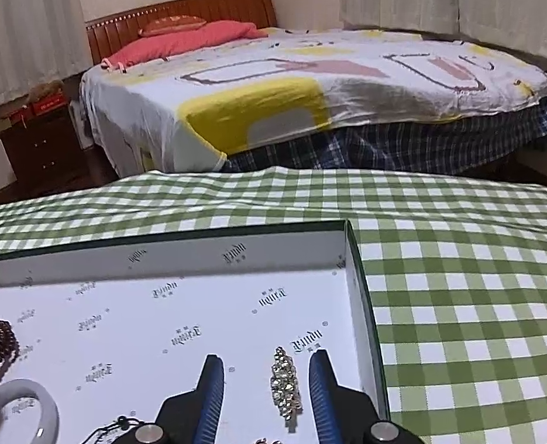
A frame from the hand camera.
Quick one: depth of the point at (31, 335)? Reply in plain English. Seen from the camera, the point at (31, 335) lies at a depth of 21.4 centimeters.
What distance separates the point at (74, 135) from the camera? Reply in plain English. The image puts the point at (74, 135) at a depth of 186.5 centimeters.
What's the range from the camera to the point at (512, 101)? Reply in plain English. The estimated depth of the point at (512, 101) from the camera is 80.2 centimeters.
